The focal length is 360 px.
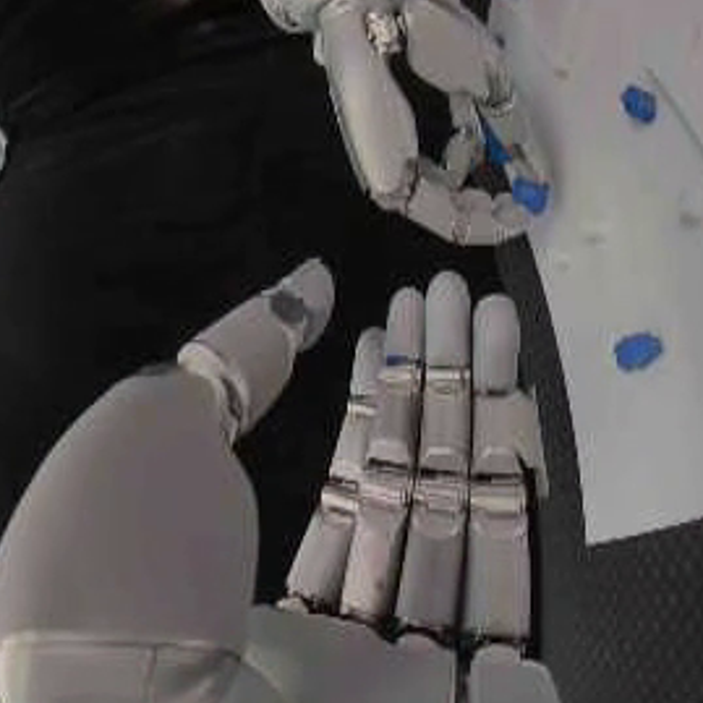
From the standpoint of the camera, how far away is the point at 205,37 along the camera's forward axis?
1.076 metres

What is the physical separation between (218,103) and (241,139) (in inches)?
8.57

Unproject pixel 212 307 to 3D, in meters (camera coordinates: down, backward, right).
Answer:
(-0.079, -0.699, -0.284)

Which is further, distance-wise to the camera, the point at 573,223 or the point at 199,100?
the point at 199,100

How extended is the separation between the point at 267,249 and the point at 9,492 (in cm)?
73.0

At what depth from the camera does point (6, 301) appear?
68.7 cm

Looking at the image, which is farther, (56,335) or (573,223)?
(56,335)

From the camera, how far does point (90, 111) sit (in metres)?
1.058

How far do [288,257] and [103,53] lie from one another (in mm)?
1110

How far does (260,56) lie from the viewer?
1.138 meters

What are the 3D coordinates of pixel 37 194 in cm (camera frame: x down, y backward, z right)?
(-48.4, -86.9, -103.9)

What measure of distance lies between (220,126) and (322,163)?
360mm

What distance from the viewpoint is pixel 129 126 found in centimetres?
98.8

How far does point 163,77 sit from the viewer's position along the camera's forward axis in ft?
3.645

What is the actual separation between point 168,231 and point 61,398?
0.419 m

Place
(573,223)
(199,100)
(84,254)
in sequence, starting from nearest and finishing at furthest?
1. (573,223)
2. (84,254)
3. (199,100)

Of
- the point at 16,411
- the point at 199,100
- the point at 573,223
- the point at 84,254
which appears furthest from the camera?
the point at 199,100

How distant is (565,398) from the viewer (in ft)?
0.859

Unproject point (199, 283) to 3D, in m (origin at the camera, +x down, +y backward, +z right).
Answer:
(-0.126, -0.727, -0.326)

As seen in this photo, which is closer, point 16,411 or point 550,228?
point 550,228

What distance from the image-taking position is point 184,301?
0.707 meters

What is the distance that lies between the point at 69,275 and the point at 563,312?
40.04 inches

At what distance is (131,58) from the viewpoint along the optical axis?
1.027 meters
